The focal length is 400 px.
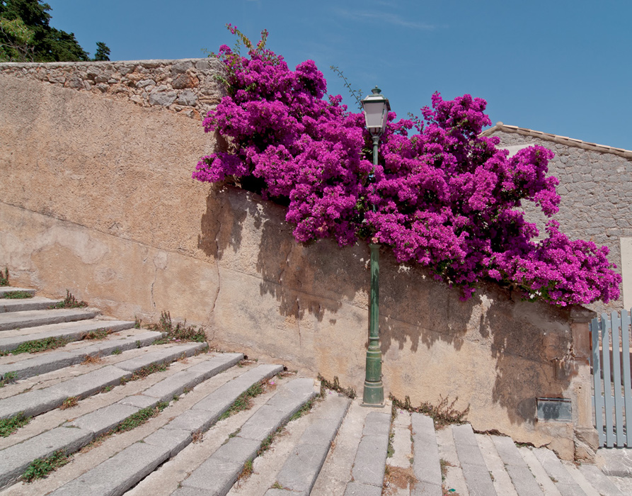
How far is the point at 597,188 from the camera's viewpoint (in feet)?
30.8

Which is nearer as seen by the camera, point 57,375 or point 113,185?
point 57,375

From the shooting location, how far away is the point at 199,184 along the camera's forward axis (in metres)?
5.61

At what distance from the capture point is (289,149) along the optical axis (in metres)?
5.56

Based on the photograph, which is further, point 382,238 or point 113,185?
point 113,185

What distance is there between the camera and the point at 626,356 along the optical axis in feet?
15.9

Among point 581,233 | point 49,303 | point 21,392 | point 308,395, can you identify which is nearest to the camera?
point 21,392

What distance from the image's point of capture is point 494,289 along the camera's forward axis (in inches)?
195

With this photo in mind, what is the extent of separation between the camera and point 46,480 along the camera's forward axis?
8.05ft

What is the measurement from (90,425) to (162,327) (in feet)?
8.35

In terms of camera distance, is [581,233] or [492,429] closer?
[492,429]

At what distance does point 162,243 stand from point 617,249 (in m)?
9.85

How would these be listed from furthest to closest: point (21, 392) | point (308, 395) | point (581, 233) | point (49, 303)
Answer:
point (581, 233) > point (49, 303) > point (308, 395) > point (21, 392)

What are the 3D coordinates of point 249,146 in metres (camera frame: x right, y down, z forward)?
(-0.93, -1.43, 5.56)

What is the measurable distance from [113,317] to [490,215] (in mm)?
5306

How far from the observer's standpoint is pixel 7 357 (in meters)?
3.76

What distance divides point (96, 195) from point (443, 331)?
5.20 m

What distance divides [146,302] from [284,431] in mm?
2964

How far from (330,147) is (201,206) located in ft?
6.55

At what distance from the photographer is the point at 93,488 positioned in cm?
241

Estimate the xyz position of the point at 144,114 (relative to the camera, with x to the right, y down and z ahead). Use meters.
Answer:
(-2.54, -1.97, 5.84)

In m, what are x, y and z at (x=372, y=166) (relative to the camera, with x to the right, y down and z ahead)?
(0.73, -1.05, 5.13)

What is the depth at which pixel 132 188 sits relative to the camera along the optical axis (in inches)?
226
